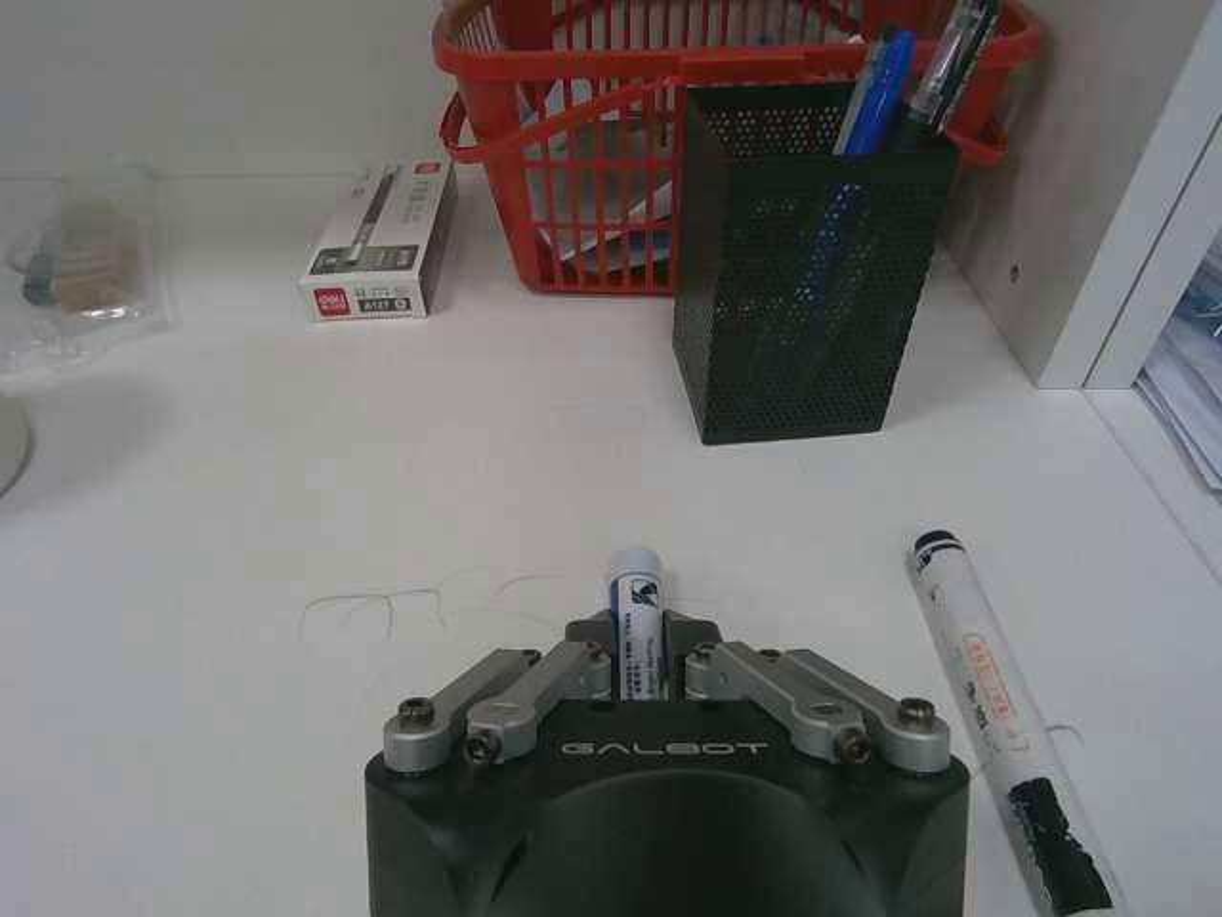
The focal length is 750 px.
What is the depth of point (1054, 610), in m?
0.229
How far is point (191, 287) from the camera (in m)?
0.391
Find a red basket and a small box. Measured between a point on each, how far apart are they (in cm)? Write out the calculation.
Red basket: pixel (760, 65), depth ≈ 27.2 cm
Small box: pixel (379, 237), depth ≈ 37.7 cm
Gap in the image plane ≈ 17.4 cm
Depth gap = 37.7 − 27.2 = 10.5 cm
Distance = √(gap in the image plane² + depth gap²) = √(17.4² + 10.5²) = 20.3 cm
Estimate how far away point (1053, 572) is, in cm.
24.0
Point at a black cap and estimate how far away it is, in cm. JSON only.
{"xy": [934, 539], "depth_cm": 23.3}
